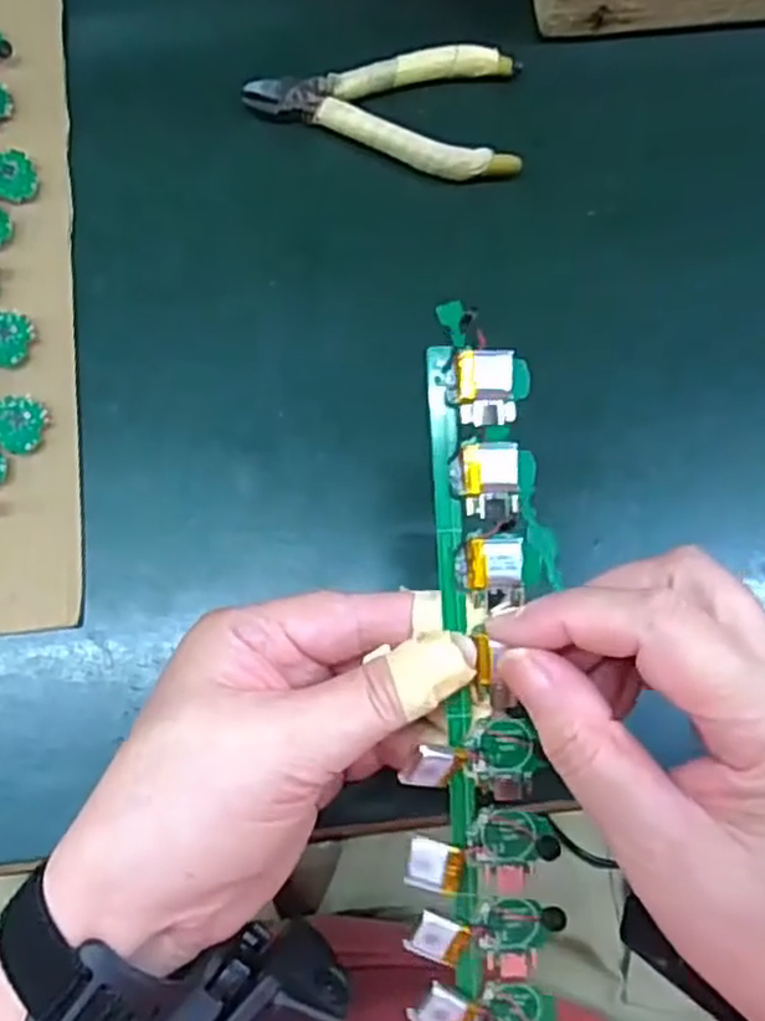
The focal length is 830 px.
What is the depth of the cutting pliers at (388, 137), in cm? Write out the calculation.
Edge pixels: (244, 85), (515, 74)
Real span parallel to the image plane ≈ 12.5 cm
Span in the image = √((515 - 244)² + (85 - 74)²) = 271 px
Distance = focal length × real span / span in the image = 830 × 12.5 / 271 = 38.3 cm
